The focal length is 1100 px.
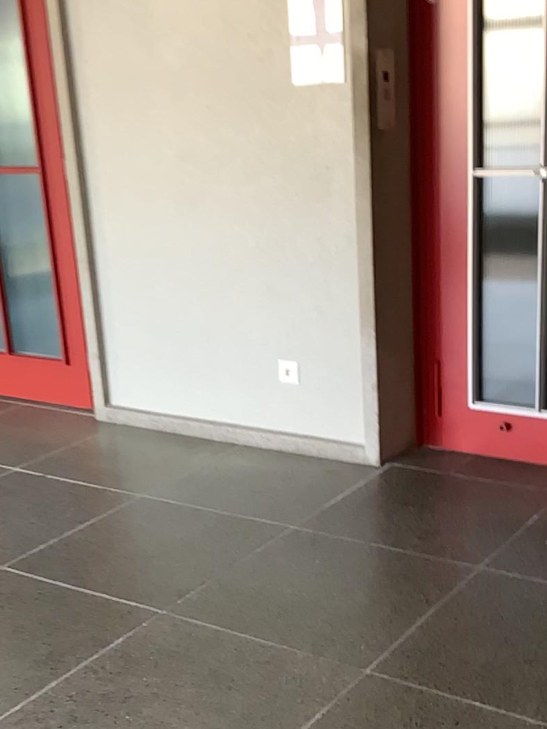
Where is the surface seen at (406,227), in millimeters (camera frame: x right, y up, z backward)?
(494, 507, -4142)

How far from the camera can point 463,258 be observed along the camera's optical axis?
4.13 m

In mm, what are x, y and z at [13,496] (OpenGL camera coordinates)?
(-970, -492, -4095)

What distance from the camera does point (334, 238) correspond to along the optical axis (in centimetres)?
411

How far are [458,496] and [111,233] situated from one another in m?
1.90

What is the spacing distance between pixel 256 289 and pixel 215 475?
755mm

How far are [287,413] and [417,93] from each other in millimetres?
1318

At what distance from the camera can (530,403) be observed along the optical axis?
4.12 meters

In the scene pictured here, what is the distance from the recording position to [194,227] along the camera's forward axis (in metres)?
4.47

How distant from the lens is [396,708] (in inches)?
101

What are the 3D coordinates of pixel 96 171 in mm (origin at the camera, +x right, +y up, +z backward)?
(-743, 810, -4683)

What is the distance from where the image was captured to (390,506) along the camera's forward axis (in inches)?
149

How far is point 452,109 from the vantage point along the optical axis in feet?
13.0

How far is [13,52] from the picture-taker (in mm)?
4891

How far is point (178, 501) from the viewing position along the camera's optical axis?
3945 mm
